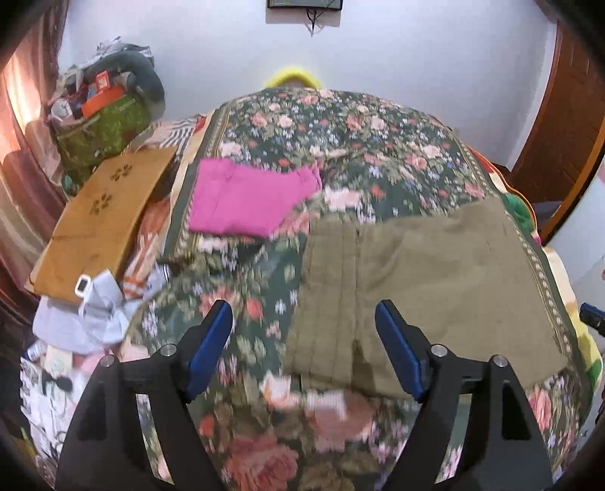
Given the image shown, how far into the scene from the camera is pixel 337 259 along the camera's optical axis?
21.3 cm

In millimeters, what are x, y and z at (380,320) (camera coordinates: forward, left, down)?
(103, -37, 37)

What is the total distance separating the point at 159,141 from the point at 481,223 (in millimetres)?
937

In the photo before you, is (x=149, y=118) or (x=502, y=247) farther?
(x=149, y=118)

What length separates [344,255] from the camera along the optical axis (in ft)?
0.707

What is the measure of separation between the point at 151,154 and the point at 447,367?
767 millimetres

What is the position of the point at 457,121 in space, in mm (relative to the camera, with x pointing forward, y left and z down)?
(1334, -1194, -946)

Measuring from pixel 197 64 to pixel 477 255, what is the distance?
1573 millimetres

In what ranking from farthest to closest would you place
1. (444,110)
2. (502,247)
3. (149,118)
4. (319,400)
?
(444,110) > (149,118) > (502,247) > (319,400)

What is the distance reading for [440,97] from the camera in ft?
3.912

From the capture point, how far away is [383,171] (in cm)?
35.4

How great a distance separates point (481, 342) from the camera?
0.486 feet

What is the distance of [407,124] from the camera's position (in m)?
0.547

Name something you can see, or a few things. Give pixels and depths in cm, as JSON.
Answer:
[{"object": "floral bedspread", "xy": [340, 125], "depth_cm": 56.9}, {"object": "folded pink garment", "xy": [250, 196], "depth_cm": 40.1}]

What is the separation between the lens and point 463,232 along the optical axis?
30.2 centimetres

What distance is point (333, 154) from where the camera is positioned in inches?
21.02

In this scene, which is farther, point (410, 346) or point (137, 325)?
point (137, 325)

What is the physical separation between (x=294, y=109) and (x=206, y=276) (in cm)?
51.0
